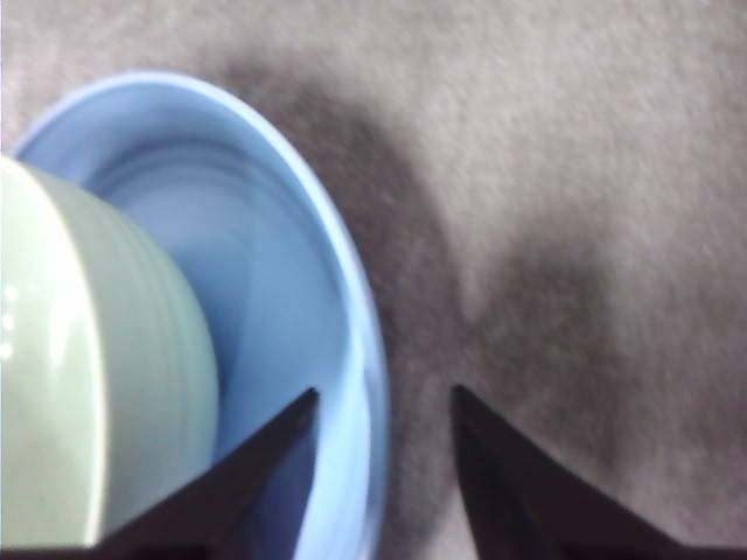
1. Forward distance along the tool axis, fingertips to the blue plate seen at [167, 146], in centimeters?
8.0 cm
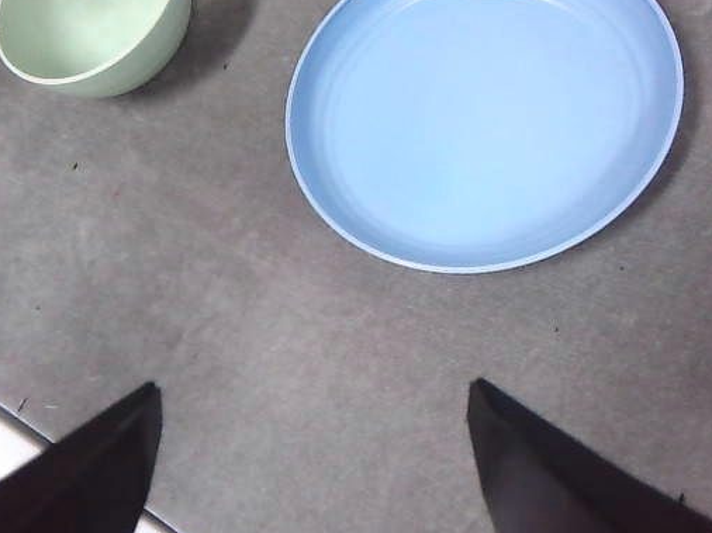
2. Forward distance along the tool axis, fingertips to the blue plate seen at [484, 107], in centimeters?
25.3 cm
